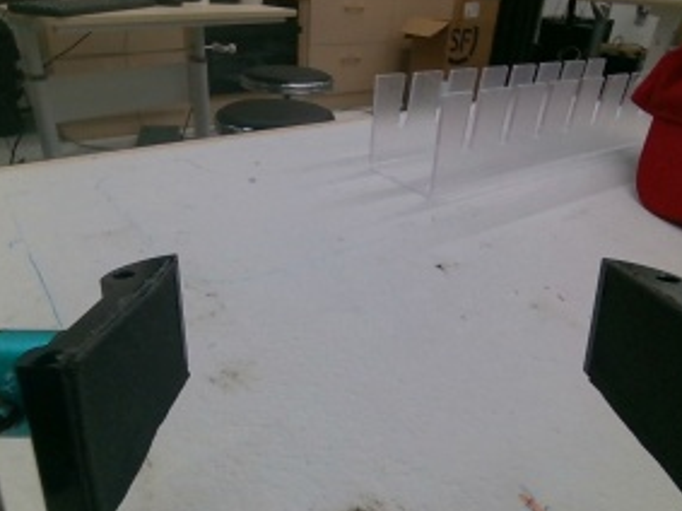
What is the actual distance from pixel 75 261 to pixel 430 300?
174 millimetres

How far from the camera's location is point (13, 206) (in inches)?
12.04

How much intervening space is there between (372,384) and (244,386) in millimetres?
47

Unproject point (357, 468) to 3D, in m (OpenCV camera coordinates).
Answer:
(0.005, 0.066, 0.160)

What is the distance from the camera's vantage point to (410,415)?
18.0 cm

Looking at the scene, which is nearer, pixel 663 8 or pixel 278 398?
pixel 278 398

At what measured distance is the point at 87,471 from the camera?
66 millimetres

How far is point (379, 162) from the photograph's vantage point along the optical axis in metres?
0.396

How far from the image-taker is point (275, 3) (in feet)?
8.860

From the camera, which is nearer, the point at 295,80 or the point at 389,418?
the point at 389,418

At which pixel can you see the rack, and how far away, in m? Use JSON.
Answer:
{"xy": [497, 109], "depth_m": 0.355}

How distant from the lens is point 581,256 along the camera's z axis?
28.9cm

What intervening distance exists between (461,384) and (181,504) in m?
0.105

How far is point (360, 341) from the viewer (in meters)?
0.215

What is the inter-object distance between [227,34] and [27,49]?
1138 mm

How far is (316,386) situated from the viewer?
0.190 m

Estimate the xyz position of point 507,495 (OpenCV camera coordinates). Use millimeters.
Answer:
(49, 71, 155)

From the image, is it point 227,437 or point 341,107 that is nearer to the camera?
point 227,437
